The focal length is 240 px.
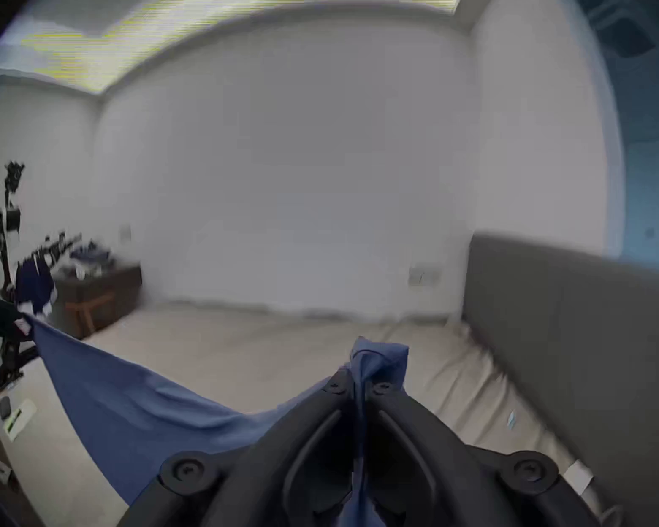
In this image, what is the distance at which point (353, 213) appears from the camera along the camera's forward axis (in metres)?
1.258

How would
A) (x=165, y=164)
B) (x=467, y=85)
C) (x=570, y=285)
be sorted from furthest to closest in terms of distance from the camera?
(x=165, y=164) > (x=467, y=85) > (x=570, y=285)

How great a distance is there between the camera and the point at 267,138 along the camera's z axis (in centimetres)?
124.7

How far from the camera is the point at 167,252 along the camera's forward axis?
146.3 centimetres

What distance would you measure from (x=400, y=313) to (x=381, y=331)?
0.213 metres

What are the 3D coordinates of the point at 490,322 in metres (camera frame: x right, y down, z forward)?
(0.684, 0.253, 0.851)

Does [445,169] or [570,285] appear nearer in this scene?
[570,285]

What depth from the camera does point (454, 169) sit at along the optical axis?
1135mm

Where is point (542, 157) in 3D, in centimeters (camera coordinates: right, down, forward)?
(76.0, -40.7, 58.4)

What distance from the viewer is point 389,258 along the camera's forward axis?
4.172 feet

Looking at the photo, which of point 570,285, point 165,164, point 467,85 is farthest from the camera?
point 165,164

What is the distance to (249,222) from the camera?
1.346 m

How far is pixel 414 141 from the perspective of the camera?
1.141 meters

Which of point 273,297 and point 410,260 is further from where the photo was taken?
point 273,297

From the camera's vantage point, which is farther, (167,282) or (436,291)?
(167,282)

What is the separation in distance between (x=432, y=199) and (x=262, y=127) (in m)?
1.052

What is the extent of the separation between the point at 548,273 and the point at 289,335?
1.088 meters

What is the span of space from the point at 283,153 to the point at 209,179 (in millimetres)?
499

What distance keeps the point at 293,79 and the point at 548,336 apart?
5.613ft

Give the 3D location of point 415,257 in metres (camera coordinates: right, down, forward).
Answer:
(0.467, -0.037, 1.250)

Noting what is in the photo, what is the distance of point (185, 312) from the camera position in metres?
1.311

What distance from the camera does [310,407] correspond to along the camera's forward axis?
0.252ft

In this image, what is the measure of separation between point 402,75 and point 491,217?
94.8cm
